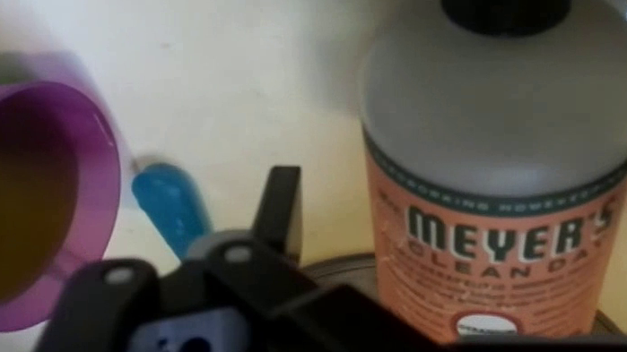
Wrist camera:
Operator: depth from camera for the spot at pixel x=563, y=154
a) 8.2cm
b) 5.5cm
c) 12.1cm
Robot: c) 12.1cm
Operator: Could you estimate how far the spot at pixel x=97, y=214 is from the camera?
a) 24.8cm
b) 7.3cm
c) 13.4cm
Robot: a) 24.8cm
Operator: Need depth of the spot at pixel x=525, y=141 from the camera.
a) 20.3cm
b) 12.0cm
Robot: b) 12.0cm
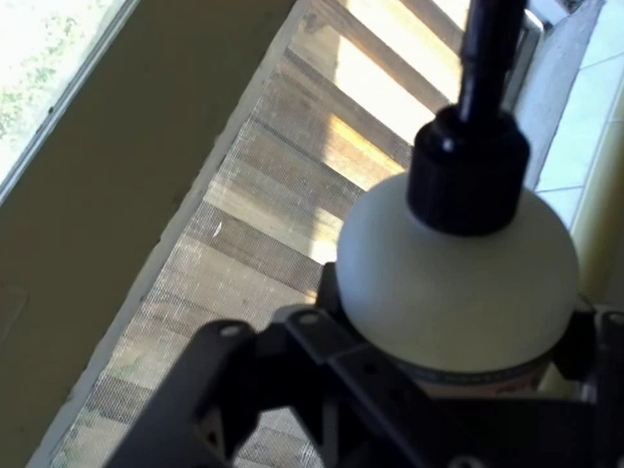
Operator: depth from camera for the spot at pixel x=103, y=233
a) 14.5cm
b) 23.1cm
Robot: b) 23.1cm
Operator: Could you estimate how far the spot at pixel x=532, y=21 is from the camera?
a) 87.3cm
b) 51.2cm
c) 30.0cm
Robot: b) 51.2cm
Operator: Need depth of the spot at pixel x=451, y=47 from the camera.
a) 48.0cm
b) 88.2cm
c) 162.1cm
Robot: a) 48.0cm
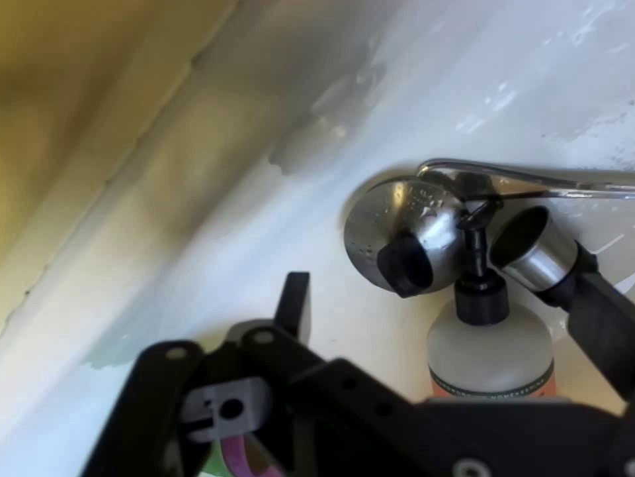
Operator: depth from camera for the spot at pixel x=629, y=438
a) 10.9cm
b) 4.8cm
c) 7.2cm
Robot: c) 7.2cm
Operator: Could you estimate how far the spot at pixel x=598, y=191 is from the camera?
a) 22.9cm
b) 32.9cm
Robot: a) 22.9cm
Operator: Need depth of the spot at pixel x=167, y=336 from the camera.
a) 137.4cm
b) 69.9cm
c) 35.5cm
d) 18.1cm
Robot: c) 35.5cm
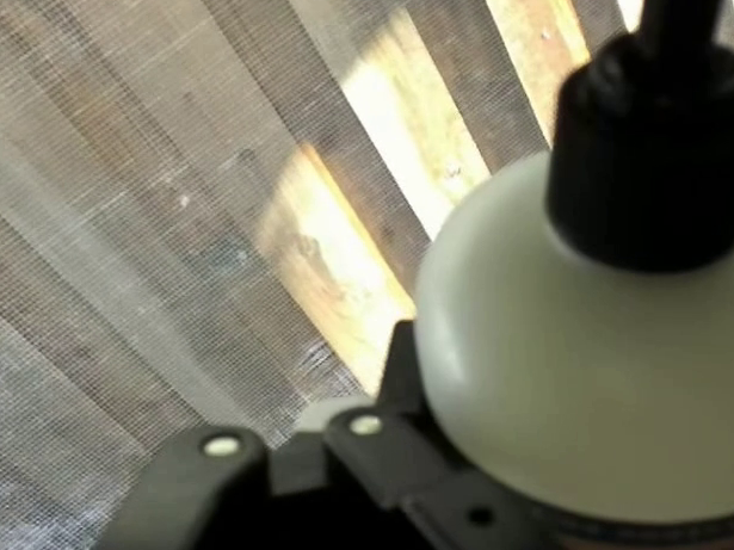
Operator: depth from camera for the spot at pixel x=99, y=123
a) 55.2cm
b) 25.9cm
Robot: b) 25.9cm
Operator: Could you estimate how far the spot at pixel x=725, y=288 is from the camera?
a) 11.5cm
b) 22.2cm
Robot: a) 11.5cm
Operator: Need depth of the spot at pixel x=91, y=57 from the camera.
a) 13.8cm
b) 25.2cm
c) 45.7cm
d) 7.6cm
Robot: b) 25.2cm
